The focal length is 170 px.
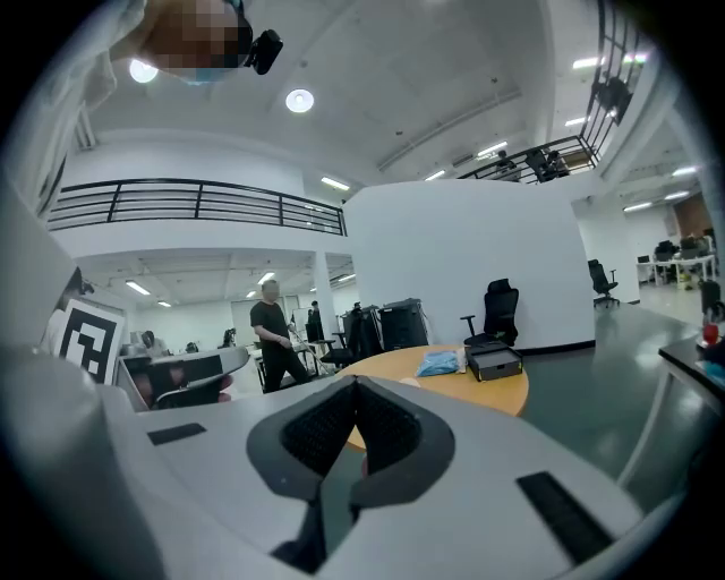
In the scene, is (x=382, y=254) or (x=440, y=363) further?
(x=382, y=254)

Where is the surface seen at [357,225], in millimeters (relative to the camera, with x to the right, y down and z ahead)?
(-105, -1388, 3561)

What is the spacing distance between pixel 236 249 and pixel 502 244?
3782 mm

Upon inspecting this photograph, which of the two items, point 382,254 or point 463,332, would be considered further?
point 382,254

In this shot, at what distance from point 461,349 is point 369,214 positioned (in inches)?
123.12

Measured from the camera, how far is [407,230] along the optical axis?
2.79 metres

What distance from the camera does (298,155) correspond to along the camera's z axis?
330.2 cm

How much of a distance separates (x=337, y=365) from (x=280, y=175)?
13.060 feet

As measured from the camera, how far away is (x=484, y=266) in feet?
6.69

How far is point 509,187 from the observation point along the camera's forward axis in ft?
5.50

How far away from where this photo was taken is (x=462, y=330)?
7.434ft

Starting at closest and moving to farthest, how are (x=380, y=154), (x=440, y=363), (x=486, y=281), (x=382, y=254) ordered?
1. (x=440, y=363)
2. (x=486, y=281)
3. (x=382, y=254)
4. (x=380, y=154)

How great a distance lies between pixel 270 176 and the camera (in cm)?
295.8

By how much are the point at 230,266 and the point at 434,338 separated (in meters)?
4.15

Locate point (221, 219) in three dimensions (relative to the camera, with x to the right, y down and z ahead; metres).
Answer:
(-2.223, -1.124, 2.141)

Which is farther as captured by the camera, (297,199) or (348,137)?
(348,137)

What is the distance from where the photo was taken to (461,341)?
2277mm

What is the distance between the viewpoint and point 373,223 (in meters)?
3.27

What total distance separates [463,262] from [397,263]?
1.12m

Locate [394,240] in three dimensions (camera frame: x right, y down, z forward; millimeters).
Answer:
(581, -885, 2961)

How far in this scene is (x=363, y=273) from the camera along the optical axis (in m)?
3.52

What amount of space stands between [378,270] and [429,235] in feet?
3.75

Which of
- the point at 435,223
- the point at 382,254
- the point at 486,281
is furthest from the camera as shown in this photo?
the point at 382,254
